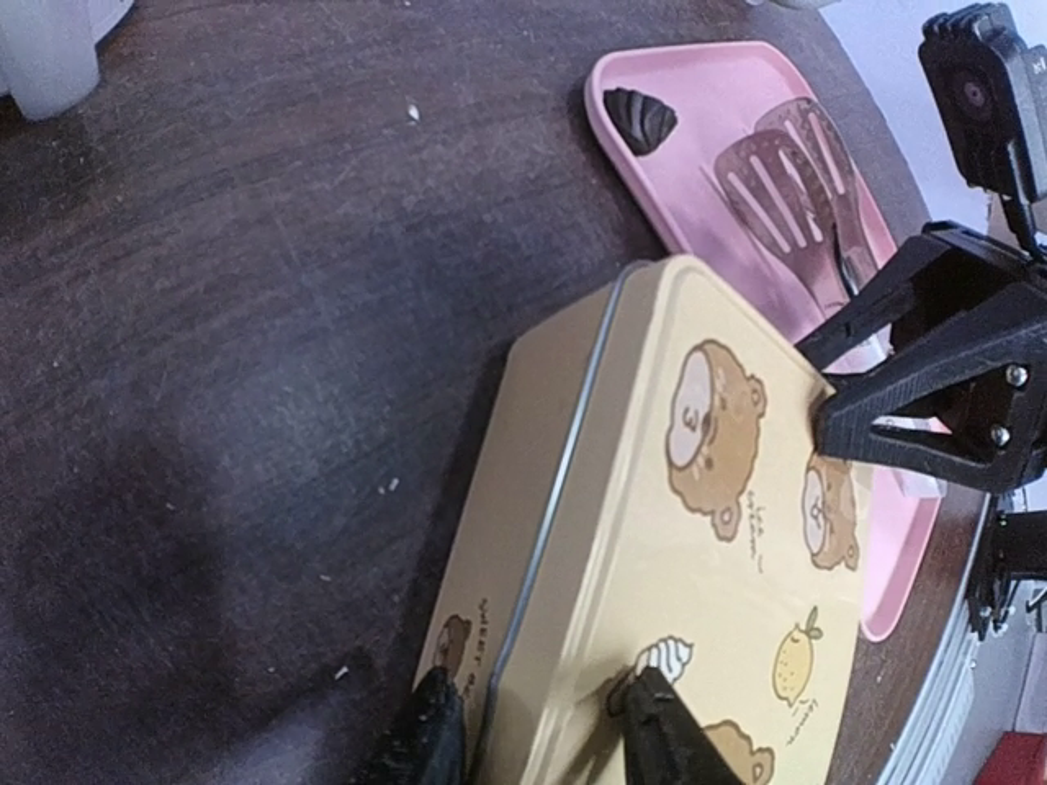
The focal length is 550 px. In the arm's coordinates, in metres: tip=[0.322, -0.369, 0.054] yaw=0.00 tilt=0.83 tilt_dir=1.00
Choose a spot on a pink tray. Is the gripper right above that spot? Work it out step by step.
Pink tray: at (717, 85)
Going straight down, the gripper lands at: (543, 694)
Gap right in the picture ≈ 0.124 m
Gap up in the picture ≈ 0.250 m
Picture right, in the arm's axes = (cos(yaw), sin(yaw)) = (cos(0.00), sin(0.00)) = (1.000, 0.000)
Picture up, in the arm's axes = (-sin(yaw), cos(yaw)) = (0.000, 1.000)
Move = gap right × picture right + gap up × picture up = 0.124 × (1.000, 0.000) + 0.250 × (0.000, 1.000) = (0.124, 0.250) m
New position = tip + move = (0.322, -0.369) + (0.124, 0.250) = (0.446, -0.119) m
Distance to move = √(0.124² + 0.250²) = 0.279 m
Lined up (within 0.02 m)? 0.279 ≥ 0.02, so no
